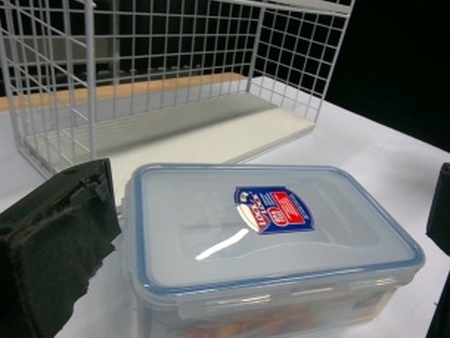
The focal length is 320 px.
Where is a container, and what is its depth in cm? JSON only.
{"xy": [270, 254], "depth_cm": 19.4}
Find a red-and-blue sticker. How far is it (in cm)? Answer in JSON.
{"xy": [273, 210], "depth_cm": 23.1}
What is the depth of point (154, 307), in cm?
16.1
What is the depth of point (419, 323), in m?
0.254
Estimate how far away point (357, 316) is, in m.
0.233
